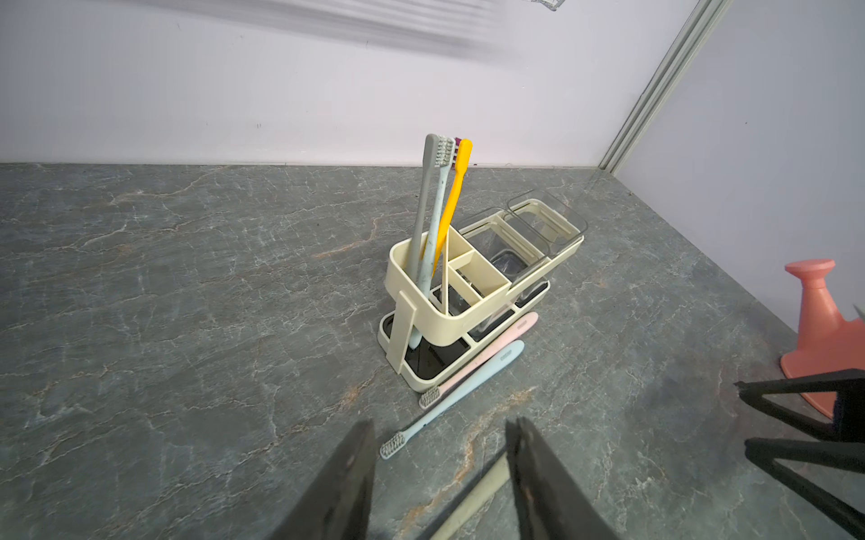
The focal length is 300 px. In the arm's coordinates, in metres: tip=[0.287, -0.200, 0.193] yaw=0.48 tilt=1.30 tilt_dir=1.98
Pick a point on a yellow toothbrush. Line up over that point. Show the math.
Yellow toothbrush: at (464, 152)
Where the gripper would land: (377, 535)
Gap right in the picture ≈ 0.023 m
Gap up in the picture ≈ 0.198 m
Picture right, in the arm's axes = (cos(yaw), sin(yaw)) = (cos(0.48), sin(0.48)) = (0.887, 0.462)
Picture up, in the arm's axes = (-sin(yaw), cos(yaw)) = (-0.462, 0.887)
Move = gap right * picture right + gap up * picture up = 0.023 * (0.887, 0.462) + 0.198 * (-0.462, 0.887) = (-0.071, 0.186) m
Target = tip + move = (0.287, -0.200) + (-0.071, 0.186) = (0.216, -0.014) m
Length of the move = sqrt((-0.071)^2 + 0.186^2) = 0.199 m
Already lined up (within 0.02 m)? 0.199 >= 0.02, so no
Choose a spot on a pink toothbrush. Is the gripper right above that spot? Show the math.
Pink toothbrush: at (527, 321)
Where the gripper would land: (377, 535)
Gap right in the picture ≈ 0.152 m
Gap up in the picture ≈ 0.188 m
Picture right, in the arm's axes = (cos(yaw), sin(yaw)) = (cos(0.48), sin(0.48)) = (0.887, 0.462)
Picture up, in the arm's axes = (-sin(yaw), cos(yaw)) = (-0.462, 0.887)
Move = gap right * picture right + gap up * picture up = 0.152 * (0.887, 0.462) + 0.188 * (-0.462, 0.887) = (0.048, 0.237) m
Target = tip + move = (0.287, -0.200) + (0.048, 0.237) = (0.335, 0.037) m
Length of the move = sqrt(0.048^2 + 0.237^2) = 0.242 m
Lined up (within 0.02 m)? 0.242 >= 0.02, so no
